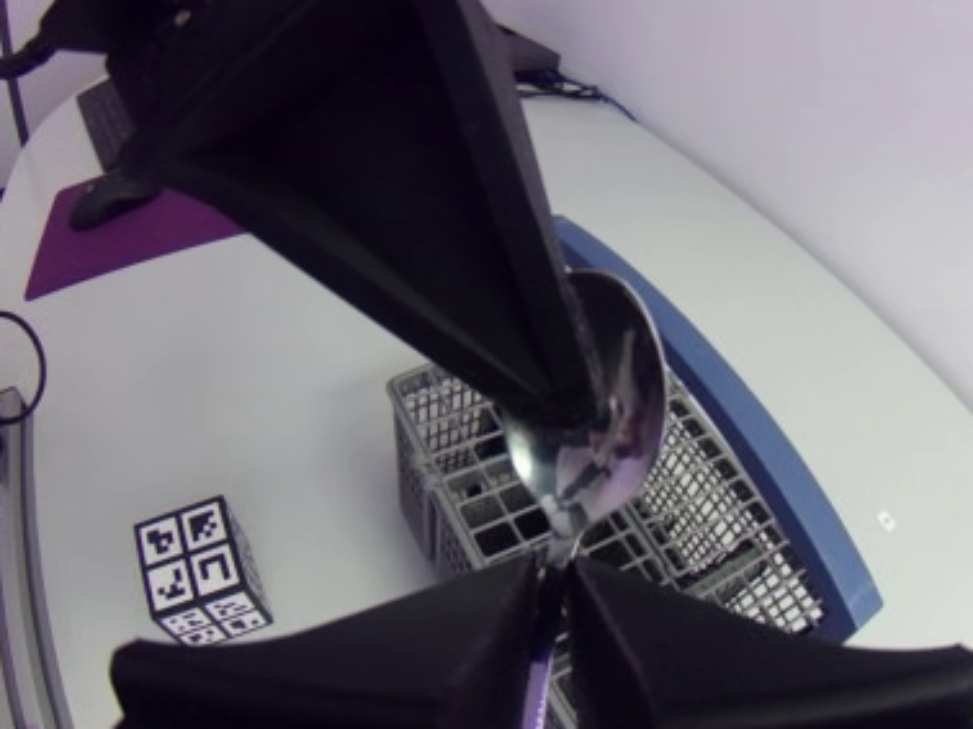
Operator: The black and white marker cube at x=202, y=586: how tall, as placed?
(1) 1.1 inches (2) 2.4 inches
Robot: 2
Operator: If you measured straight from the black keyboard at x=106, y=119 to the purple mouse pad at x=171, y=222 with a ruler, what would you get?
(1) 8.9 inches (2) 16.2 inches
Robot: 2
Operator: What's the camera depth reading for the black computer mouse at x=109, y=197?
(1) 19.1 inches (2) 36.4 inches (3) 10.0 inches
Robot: 1
